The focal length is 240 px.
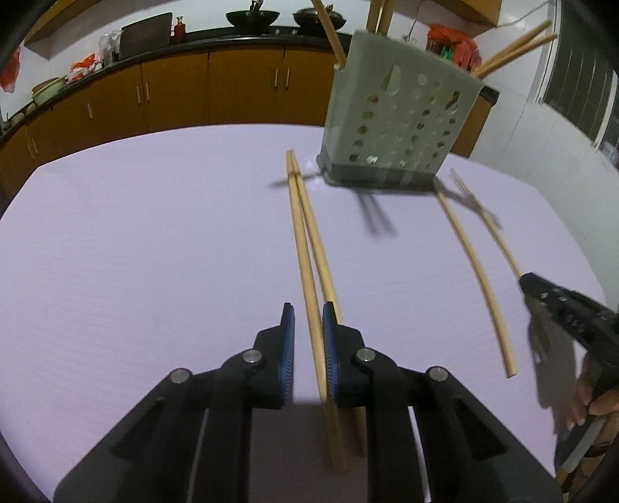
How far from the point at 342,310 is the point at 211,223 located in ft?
0.38

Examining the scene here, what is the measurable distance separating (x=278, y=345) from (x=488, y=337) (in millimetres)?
165

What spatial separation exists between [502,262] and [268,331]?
25.0 cm

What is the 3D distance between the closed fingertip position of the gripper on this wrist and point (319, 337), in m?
0.01

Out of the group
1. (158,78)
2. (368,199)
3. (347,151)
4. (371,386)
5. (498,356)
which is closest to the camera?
(371,386)

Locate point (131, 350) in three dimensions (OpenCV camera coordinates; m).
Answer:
(-0.105, 0.058, 0.102)

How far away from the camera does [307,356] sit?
0.12 meters

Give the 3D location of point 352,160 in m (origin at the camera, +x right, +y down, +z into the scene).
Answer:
(0.040, -0.084, 0.204)

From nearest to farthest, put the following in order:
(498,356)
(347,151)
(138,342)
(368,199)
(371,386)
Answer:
(371,386), (138,342), (498,356), (347,151), (368,199)

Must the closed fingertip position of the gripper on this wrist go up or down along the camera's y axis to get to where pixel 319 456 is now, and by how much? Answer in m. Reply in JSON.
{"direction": "down", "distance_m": 0.066}

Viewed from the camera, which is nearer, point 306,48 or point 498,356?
point 498,356

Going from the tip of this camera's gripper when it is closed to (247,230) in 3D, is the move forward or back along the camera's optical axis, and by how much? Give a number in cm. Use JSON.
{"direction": "forward", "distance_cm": 4.2}

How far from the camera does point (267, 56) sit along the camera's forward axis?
883mm

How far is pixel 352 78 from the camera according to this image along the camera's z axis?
0.14 metres

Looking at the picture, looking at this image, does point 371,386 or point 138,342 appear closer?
point 371,386

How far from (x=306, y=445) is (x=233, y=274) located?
0.11m

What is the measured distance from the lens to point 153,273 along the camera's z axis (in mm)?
137

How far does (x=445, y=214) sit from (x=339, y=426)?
0.23m

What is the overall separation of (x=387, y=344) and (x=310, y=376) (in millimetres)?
50

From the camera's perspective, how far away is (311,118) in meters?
1.23

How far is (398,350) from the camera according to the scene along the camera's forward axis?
12.8cm

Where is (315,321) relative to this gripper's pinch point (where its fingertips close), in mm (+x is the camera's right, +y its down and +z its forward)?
(4, 4, 1)

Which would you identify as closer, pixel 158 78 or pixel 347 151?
pixel 347 151

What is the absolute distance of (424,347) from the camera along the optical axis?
13.0 centimetres

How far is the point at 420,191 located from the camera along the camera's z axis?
0.24m

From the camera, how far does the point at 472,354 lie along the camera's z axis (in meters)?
0.13

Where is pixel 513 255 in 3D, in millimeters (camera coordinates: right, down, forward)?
(245, 4, 205)
